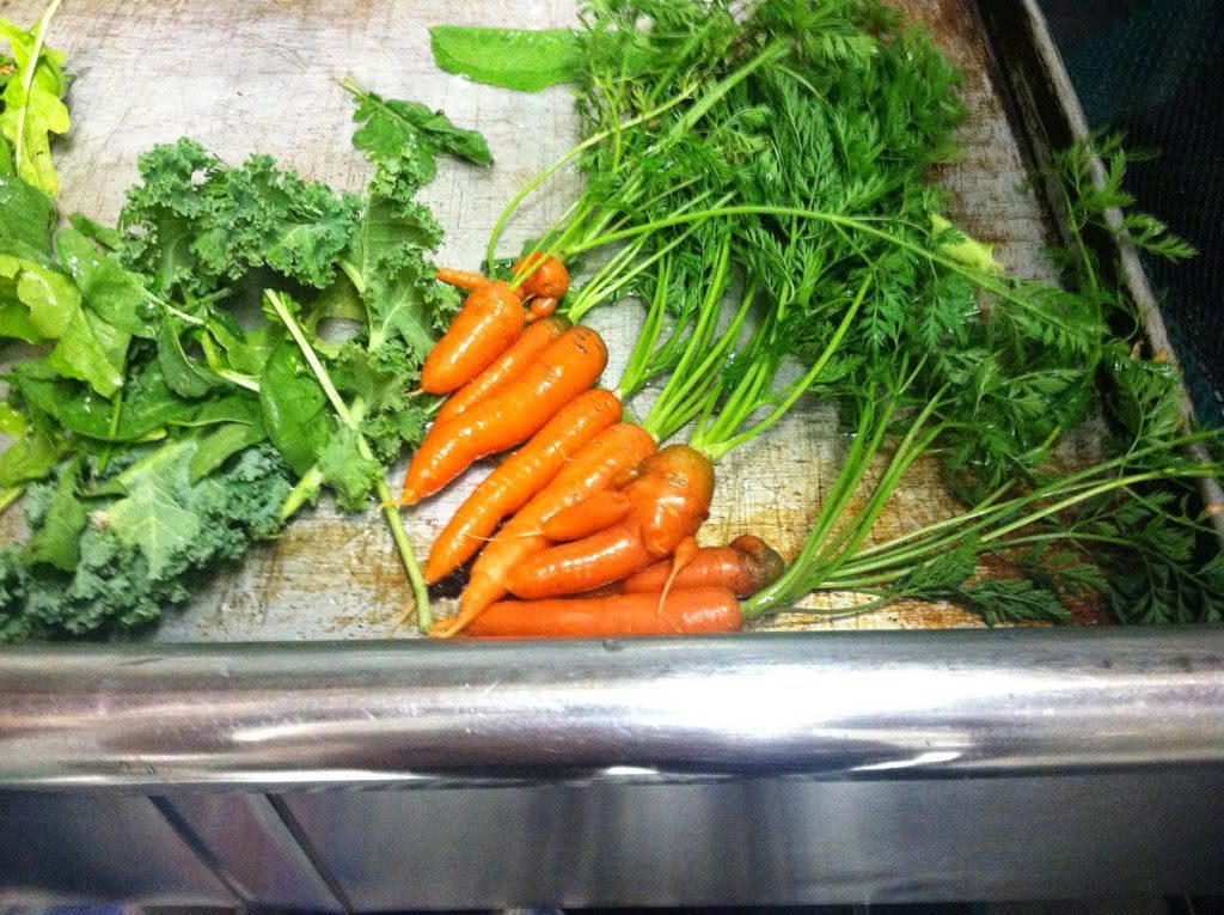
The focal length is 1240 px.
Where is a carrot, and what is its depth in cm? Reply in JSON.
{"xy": [612, 615], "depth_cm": 63.1}
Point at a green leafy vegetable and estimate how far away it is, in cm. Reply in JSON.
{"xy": [508, 55], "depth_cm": 82.8}
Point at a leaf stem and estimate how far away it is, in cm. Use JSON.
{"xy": [365, 453], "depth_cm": 64.1}
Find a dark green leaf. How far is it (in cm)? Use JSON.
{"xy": [101, 412], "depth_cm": 62.3}
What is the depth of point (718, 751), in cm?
46.7
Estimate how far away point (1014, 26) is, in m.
0.858
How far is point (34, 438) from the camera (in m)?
0.636
